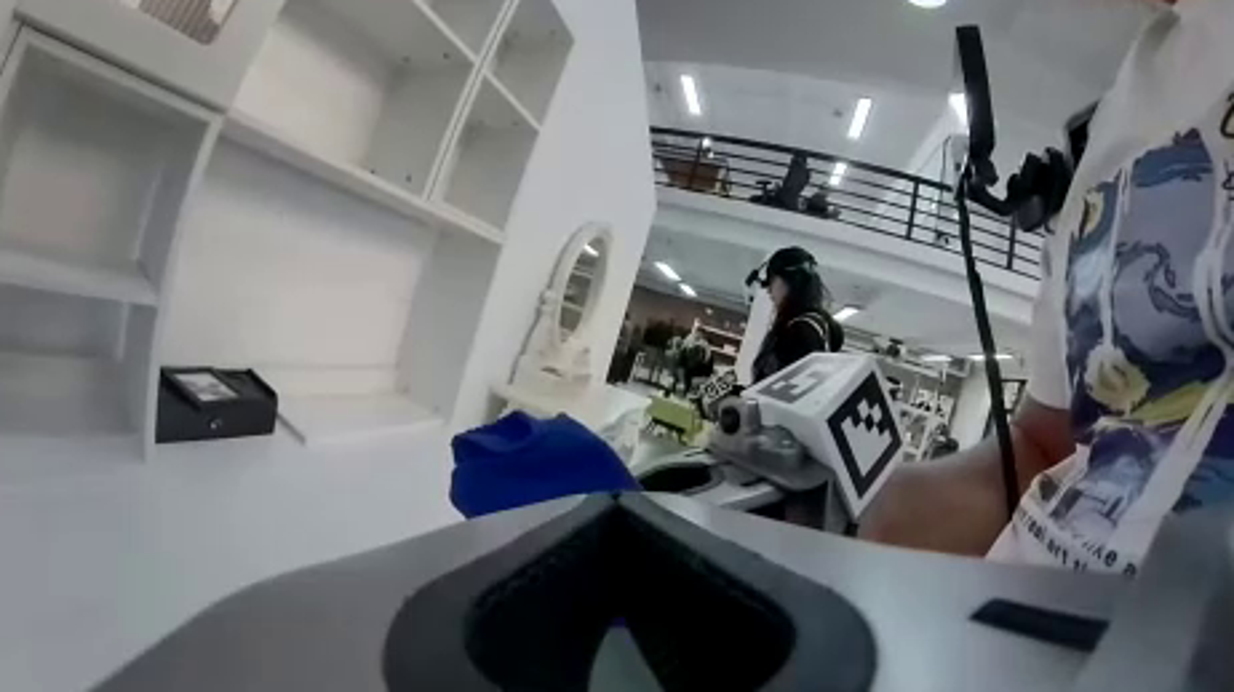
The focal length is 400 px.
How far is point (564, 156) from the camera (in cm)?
168.2
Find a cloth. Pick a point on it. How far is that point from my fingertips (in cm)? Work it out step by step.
Where the fingertips would meet: pixel (650, 480), depth ≈ 11.0 cm
Cloth: pixel (522, 460), depth ≈ 16.6 cm
Ahead = object depth - fingertip depth = 16.6 - 11.0 = 5.6 cm
Right of the fingertips ≈ -5.2 cm
Down from the fingertips ≈ 1.9 cm
Distance = √(ahead² + right² + down²) = √(5.6² + (-5.2)² + 1.9²) = 7.9 cm
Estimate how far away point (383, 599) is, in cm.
5.2
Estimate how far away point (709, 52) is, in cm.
484.6
